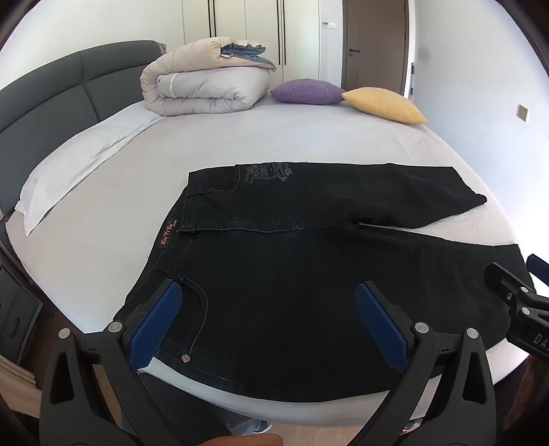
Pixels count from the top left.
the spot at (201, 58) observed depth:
0.85 m
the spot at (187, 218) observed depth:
0.35 m
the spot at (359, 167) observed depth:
0.44 m
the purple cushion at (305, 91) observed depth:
1.02 m
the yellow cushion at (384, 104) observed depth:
0.85 m
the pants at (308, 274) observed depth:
0.26 m
